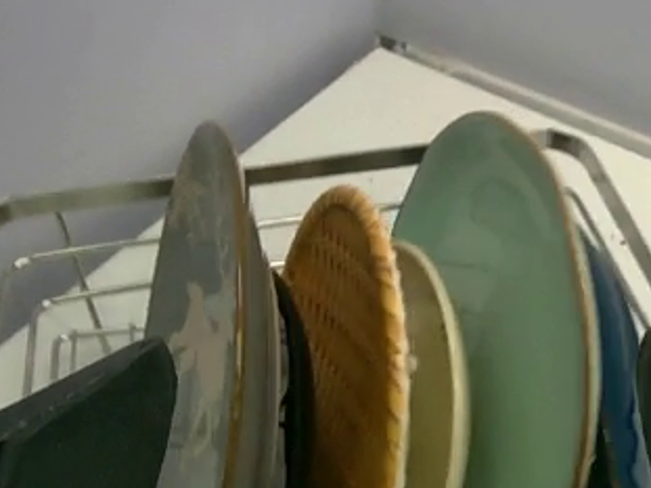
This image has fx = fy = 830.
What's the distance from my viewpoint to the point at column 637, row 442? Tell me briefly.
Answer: Around 297 mm.
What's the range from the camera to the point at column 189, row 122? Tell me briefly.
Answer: Roughly 575 mm.
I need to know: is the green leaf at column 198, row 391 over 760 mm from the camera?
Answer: I can't answer that: there isn't a green leaf in the photo.
